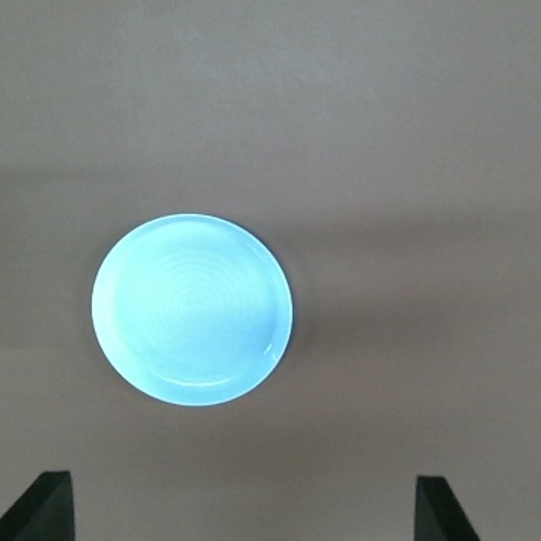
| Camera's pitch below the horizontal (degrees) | 77 |
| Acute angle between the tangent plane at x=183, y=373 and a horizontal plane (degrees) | 3 |
